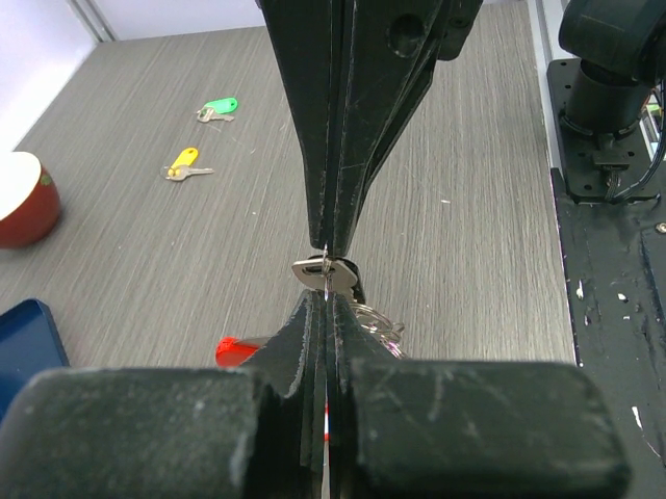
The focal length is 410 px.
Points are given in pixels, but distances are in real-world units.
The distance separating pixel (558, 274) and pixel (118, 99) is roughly twenty-four inches.
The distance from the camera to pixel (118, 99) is twenty-four inches.
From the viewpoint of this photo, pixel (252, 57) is twenty-three inches away.
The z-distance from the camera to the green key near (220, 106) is twenty-one inches.
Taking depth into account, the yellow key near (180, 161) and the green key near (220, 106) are four inches apart.
